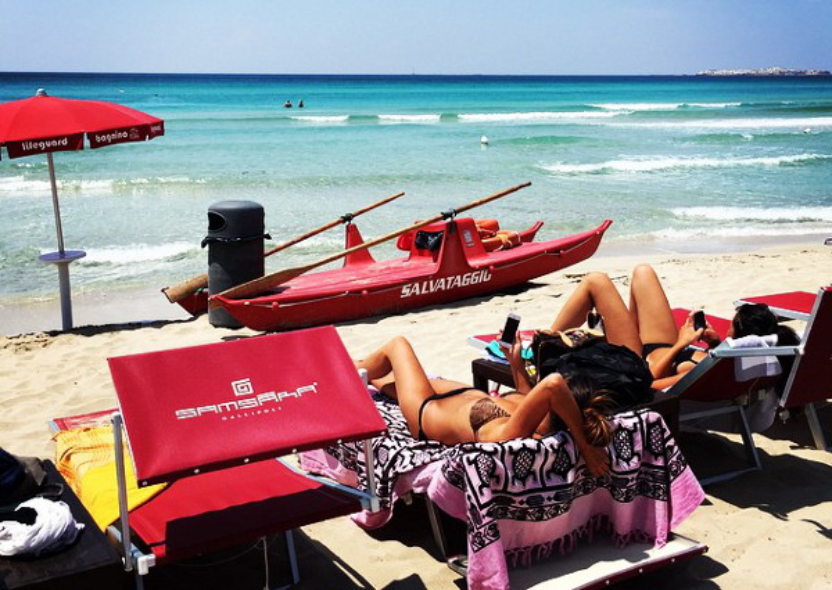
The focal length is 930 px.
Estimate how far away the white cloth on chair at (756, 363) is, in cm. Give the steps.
Edge pixels: (725, 343), (777, 335)
Actual size ≈ 25.0 cm
Size in the image = √((777 − 725)² + (343 − 335)²) = 53 px
Depth = focal length × actual size ÷ size in the image = 930 × 25.0 ÷ 53 = 438.7 cm
